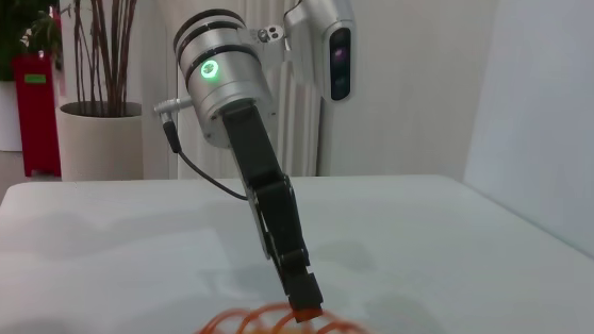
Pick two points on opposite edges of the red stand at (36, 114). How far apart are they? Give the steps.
True size ≈ 56.4 cm
Opposite edges: (32, 55), (41, 170)
Size in the image = √((41 − 32)² + (170 − 55)²) = 115 px
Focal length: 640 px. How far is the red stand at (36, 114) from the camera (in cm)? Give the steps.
Distance from the camera = focal length × true size ÷ size in the image = 640 × 56.4 ÷ 115 = 313.9 cm
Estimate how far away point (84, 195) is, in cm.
77.5
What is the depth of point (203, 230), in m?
0.68
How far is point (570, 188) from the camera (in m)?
0.69
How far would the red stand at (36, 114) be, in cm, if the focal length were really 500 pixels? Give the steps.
Distance from the camera = focal length × true size ÷ size in the image = 500 × 56.4 ÷ 115 = 245.2 cm
